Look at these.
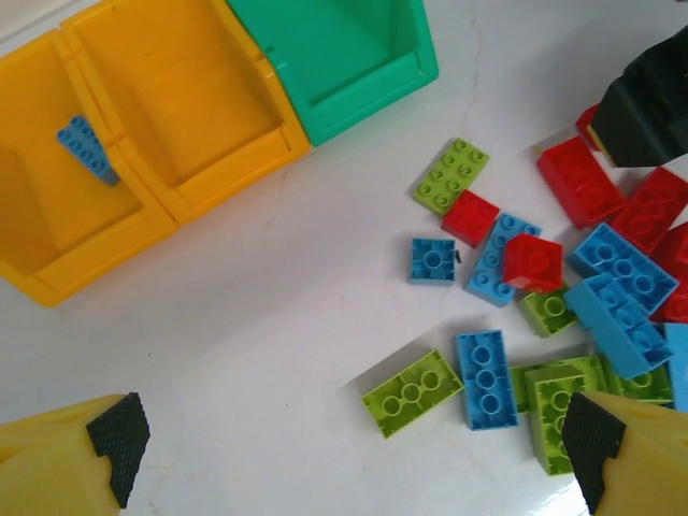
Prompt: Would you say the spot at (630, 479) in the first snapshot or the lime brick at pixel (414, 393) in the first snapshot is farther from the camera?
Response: the lime brick at pixel (414, 393) in the first snapshot

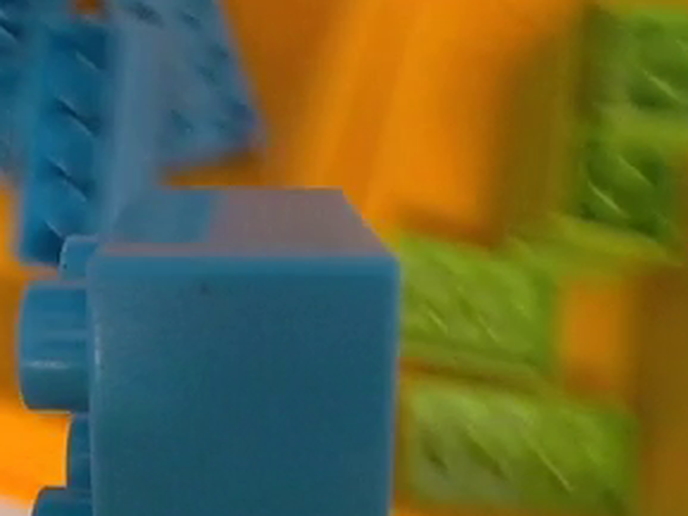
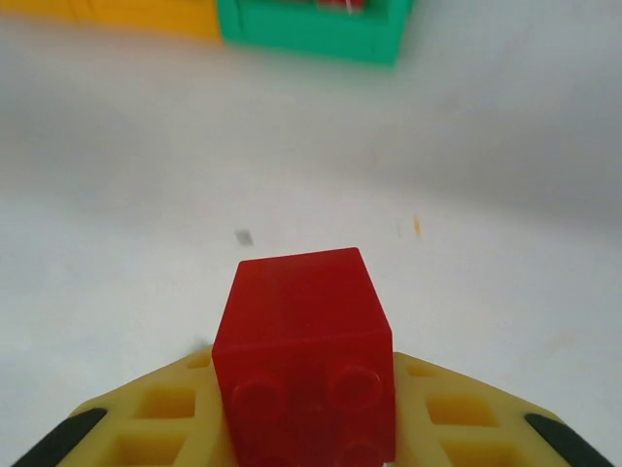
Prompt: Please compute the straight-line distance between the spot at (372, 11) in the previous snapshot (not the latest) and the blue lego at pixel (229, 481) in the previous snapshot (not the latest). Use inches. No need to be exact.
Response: ~6 inches

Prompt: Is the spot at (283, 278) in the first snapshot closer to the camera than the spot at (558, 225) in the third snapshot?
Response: no

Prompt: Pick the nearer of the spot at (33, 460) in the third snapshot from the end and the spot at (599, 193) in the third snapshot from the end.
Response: the spot at (33, 460) in the third snapshot from the end

